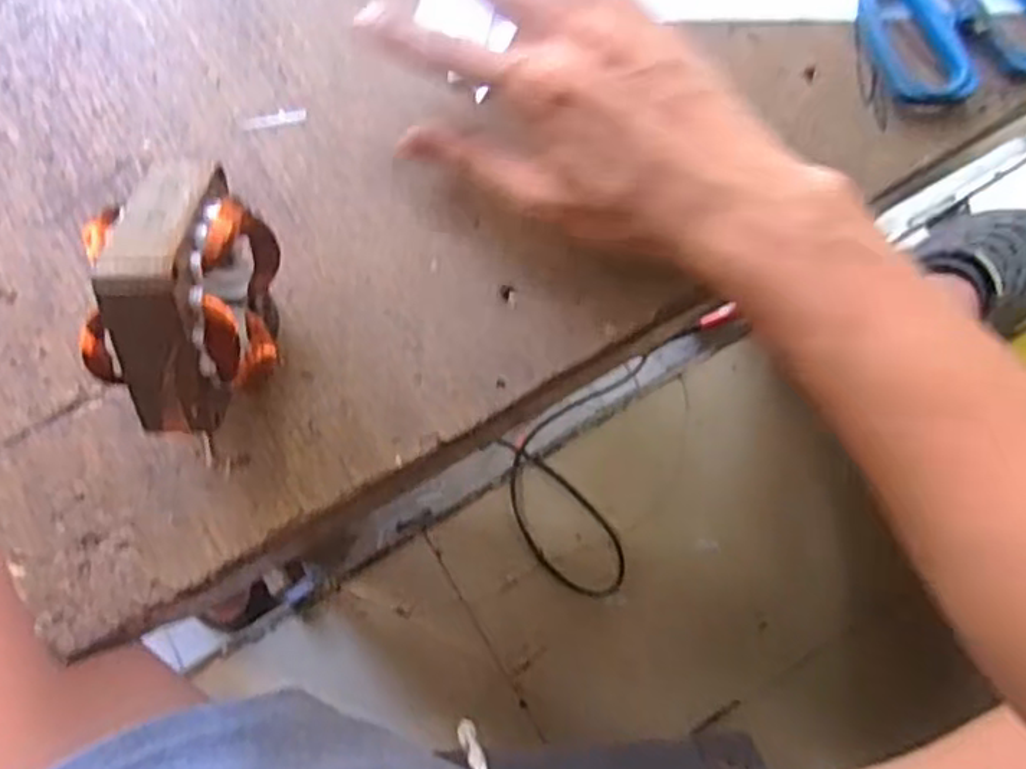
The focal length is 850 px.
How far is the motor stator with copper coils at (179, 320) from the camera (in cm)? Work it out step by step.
Endpoints: (206, 162), (207, 447)
True size ≈ 10.4 cm
Size in the image = √((207 - 206)² + (447 - 162)²) = 285 px
Depth = focal length · true size / size in the image = 850 · 10.4 / 285 = 31.0 cm
